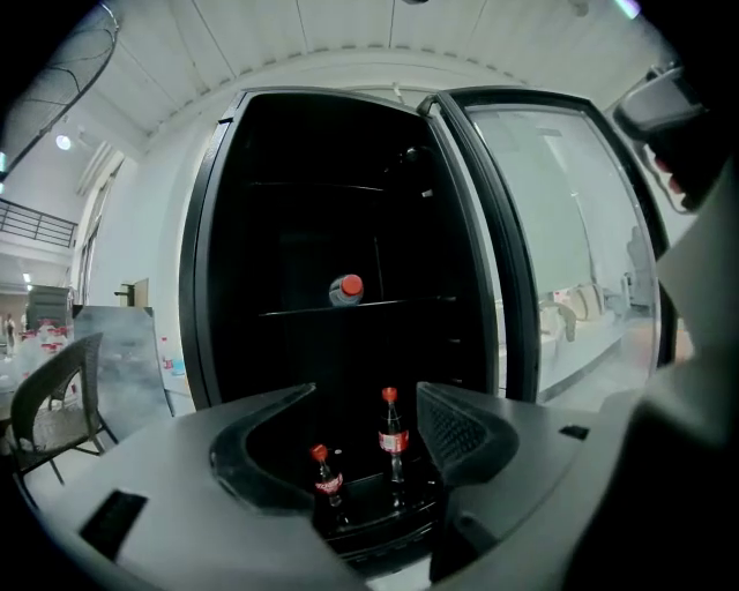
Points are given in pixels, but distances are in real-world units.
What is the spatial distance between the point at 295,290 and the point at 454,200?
420mm

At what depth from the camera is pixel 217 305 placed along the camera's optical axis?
146mm

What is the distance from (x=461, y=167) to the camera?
23.4cm

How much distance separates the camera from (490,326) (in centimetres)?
21.9

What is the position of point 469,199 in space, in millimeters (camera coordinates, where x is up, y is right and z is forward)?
(147, 153, 228)

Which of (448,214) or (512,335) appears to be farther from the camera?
(448,214)

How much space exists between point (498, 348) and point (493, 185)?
245 millimetres

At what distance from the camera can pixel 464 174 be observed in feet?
0.77

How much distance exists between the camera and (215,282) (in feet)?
0.47

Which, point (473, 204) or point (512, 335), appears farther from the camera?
point (473, 204)

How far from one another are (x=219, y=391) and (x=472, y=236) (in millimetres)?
358

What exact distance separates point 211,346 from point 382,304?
0.22 meters

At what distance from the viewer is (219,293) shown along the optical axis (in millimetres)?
153

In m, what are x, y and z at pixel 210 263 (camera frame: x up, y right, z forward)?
(0.030, -0.157, 0.136)

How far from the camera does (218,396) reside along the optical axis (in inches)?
4.70

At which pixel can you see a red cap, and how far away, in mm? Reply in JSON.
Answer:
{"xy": [346, 287], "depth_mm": 262}

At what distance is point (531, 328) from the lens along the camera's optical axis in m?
0.17
